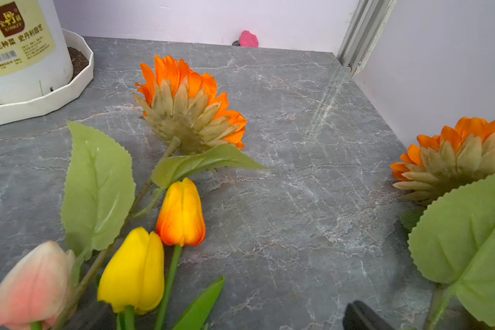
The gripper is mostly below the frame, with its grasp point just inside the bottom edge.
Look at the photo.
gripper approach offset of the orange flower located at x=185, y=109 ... 11.9 cm
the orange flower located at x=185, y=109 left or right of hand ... Left
